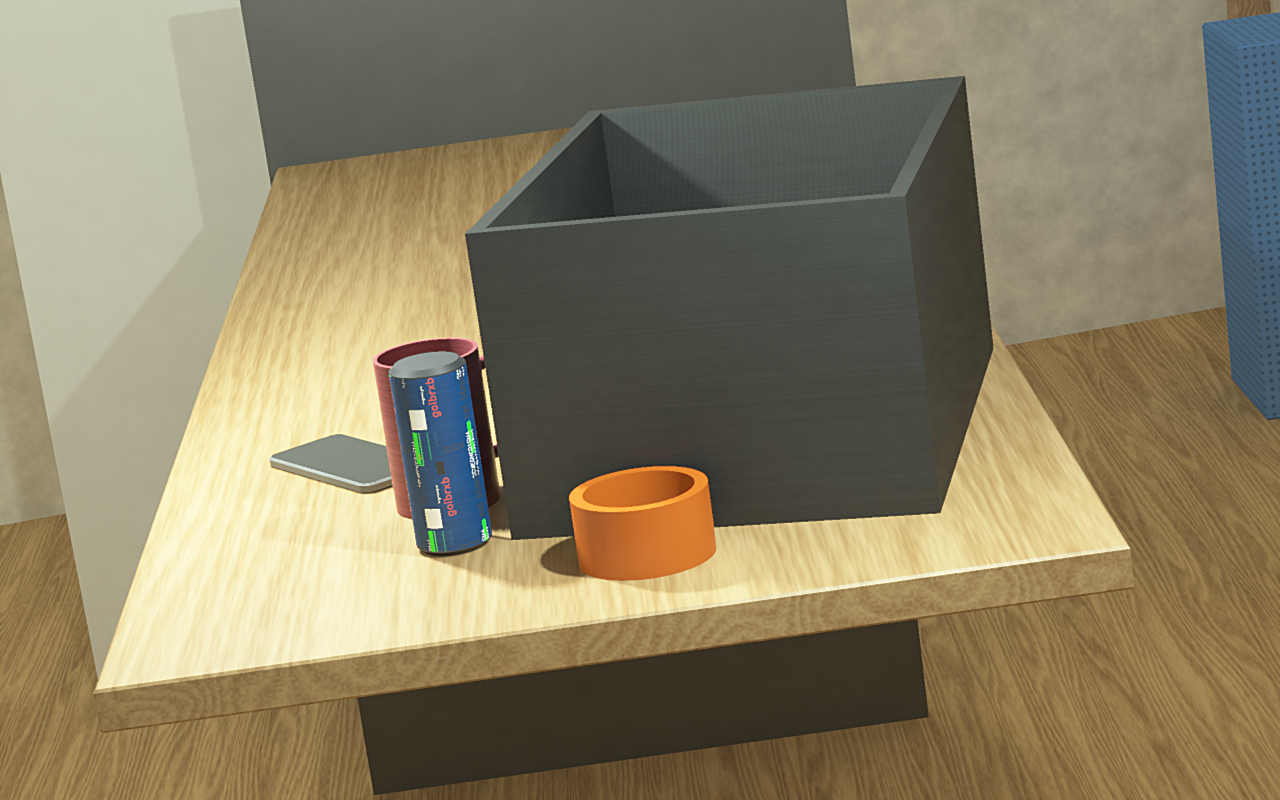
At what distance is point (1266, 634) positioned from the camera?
155.28 inches

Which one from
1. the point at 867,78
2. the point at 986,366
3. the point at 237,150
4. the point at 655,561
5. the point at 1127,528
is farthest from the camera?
the point at 867,78

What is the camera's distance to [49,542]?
502.4cm

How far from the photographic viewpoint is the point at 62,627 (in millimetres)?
4603

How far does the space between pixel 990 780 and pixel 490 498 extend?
151.0cm

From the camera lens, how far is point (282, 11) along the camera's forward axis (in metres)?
3.56

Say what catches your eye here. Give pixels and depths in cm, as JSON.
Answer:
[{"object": "can", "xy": [440, 453], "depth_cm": 212.9}]

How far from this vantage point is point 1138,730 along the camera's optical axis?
370.5cm

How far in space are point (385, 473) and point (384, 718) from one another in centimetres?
150.5

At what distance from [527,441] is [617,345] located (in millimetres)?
96

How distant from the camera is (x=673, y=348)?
2.10m

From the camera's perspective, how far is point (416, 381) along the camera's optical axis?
6.942 feet

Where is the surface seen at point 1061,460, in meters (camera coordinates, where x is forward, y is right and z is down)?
(2.177, 0.294, 0.042)

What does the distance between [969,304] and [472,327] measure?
0.58 metres

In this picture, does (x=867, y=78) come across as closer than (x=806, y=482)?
No

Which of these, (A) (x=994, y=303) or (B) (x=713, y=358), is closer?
(B) (x=713, y=358)

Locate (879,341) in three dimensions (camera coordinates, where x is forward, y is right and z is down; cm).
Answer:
(207.5, 15.9, -3.9)

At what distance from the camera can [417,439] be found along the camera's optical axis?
2129mm
